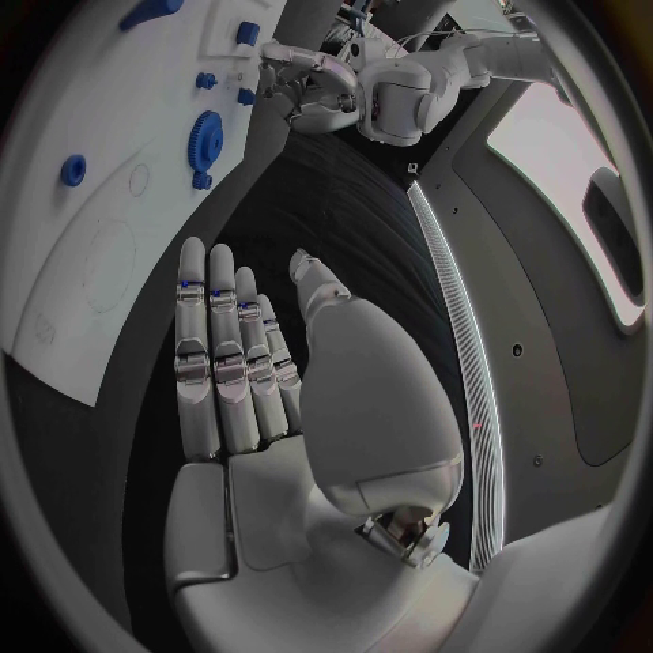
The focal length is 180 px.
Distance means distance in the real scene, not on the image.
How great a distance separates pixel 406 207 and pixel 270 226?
6.537 feet

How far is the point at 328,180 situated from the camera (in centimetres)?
116.5

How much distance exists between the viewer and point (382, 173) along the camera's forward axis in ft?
7.044

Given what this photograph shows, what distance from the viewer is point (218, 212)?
30.0cm

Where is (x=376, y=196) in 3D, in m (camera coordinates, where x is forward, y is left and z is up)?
(1.528, -0.520, 0.984)

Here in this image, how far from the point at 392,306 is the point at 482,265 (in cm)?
103.9

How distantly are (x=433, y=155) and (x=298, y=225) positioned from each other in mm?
2629

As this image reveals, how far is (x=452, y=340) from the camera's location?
1258 mm

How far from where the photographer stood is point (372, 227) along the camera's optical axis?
1.191m

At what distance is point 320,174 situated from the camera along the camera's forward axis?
1139mm

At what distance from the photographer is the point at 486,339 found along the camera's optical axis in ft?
3.402

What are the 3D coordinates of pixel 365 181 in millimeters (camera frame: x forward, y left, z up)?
(1569, -435, 1145)

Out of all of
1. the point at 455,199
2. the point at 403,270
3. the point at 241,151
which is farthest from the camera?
the point at 455,199

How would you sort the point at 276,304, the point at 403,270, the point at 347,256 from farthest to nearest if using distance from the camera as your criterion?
the point at 403,270, the point at 347,256, the point at 276,304

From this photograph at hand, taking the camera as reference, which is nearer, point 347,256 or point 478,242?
point 347,256

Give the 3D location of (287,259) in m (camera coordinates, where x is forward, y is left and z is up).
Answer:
(0.691, 0.130, 0.210)

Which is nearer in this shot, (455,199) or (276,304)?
(276,304)

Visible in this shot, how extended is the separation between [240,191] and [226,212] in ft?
0.210

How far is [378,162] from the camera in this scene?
2.185 m

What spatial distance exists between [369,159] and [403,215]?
1.036 m

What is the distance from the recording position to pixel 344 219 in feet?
3.410

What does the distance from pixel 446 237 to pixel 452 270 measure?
360mm

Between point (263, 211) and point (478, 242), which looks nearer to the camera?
point (263, 211)
